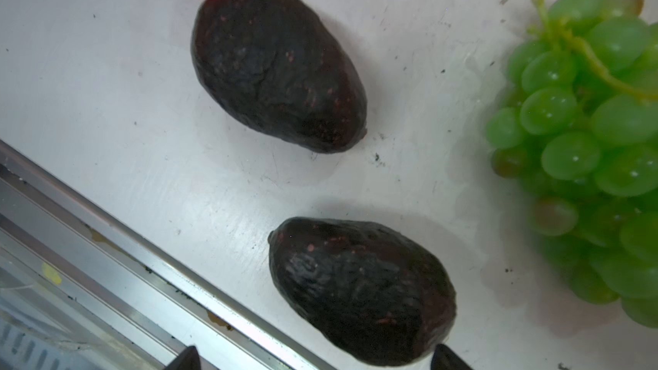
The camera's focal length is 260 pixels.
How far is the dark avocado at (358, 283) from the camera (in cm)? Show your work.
True span ≈ 8.8 cm
Edge pixels: (273, 231), (445, 336)
Apparent span = √((445 − 273)² + (336 − 231)²) = 202 px
Distance from the camera = focal length × true span / apparent span = 260 × 8.8 / 202 = 11.3 cm
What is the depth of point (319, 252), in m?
0.109
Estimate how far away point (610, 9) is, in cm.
10.7
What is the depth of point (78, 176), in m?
0.177
